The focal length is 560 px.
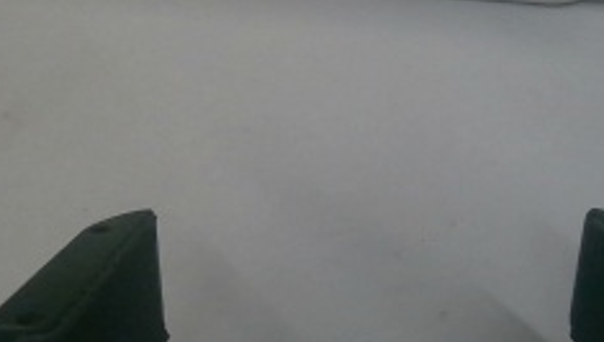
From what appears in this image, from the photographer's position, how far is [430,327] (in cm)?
11.0

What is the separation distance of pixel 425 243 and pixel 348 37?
7.1cm

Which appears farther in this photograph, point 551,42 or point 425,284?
point 551,42

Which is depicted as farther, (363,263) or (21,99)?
(21,99)

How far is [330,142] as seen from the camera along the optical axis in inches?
5.56

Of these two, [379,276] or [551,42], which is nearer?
[379,276]

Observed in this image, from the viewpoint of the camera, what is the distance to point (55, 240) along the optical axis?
12.8 cm

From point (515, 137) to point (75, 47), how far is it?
0.13 m

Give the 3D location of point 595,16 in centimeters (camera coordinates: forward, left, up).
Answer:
(16.5, -8.6, 4.5)

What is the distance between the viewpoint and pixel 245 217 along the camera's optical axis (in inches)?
5.07

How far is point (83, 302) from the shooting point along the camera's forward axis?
0.213 ft

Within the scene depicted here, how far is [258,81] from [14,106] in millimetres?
68

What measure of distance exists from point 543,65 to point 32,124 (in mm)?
140

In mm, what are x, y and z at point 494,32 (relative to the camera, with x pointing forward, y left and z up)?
(163, -56, 40)

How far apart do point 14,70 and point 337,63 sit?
0.10 meters

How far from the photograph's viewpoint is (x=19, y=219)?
0.13 m

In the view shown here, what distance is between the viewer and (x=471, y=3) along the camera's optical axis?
6.78 inches

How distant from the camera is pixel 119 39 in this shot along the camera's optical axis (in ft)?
0.56

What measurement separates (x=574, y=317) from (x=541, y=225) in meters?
0.03

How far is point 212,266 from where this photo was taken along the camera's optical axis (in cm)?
12.1

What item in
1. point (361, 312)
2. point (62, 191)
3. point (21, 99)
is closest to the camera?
point (361, 312)

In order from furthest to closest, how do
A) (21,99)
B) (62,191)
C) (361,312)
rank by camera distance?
1. (21,99)
2. (62,191)
3. (361,312)

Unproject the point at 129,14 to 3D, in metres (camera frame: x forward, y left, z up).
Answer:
(0.179, 0.054, 0.049)
